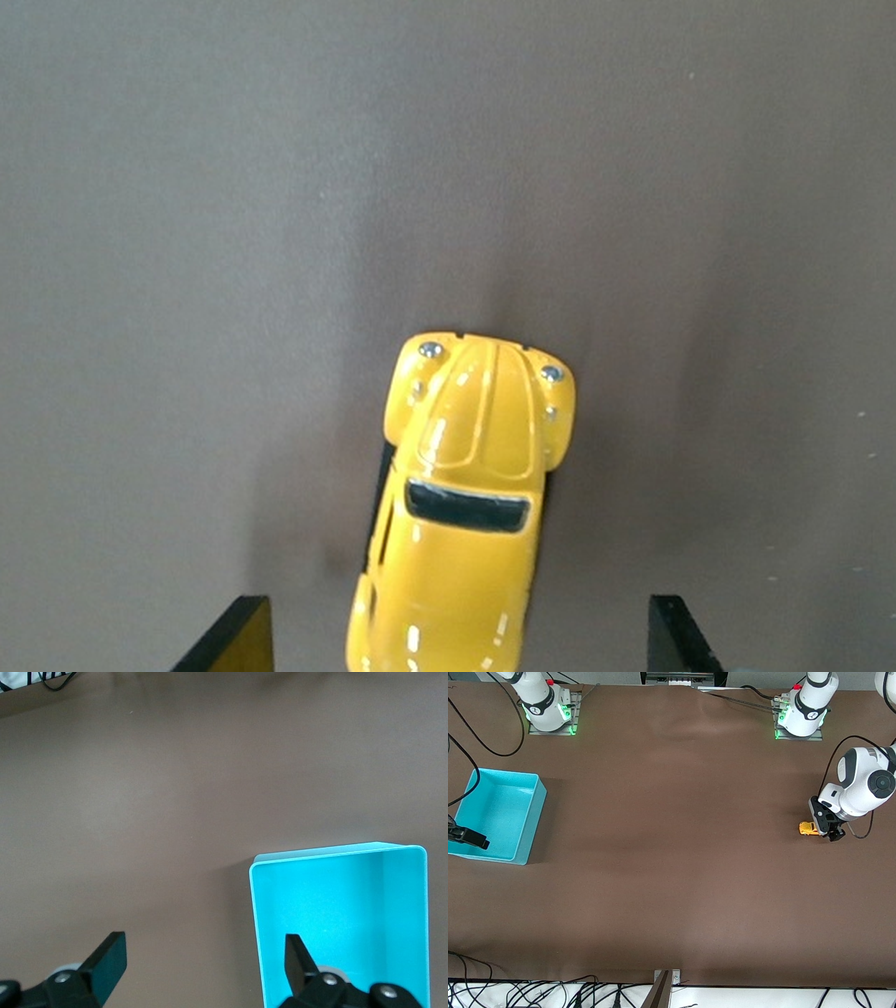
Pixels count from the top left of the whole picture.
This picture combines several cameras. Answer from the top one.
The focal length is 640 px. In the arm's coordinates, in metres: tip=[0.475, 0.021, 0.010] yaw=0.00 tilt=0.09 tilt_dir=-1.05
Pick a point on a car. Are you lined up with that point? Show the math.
Car: at (459, 526)
Spot straight below the gripper: (461, 607)
Gap right in the picture ≈ 0.001 m
Gap up in the picture ≈ 0.027 m
Picture right, in the arm's axes = (cos(yaw), sin(yaw)) = (cos(0.00), sin(0.00)) = (1.000, 0.000)
Picture up, in the arm's axes = (-sin(yaw), cos(yaw)) = (0.000, 1.000)
Move = gap right × picture right + gap up × picture up = 0.001 × (1.000, 0.000) + 0.027 × (0.000, 1.000) = (0.001, 0.027) m
Target = tip + move = (0.475, 0.021) + (0.001, 0.027) = (0.476, 0.048) m
Distance to move = √(0.001² + 0.027²) = 0.027 m
Lined up (within 0.02 m)? 0.027 ≥ 0.02, so no
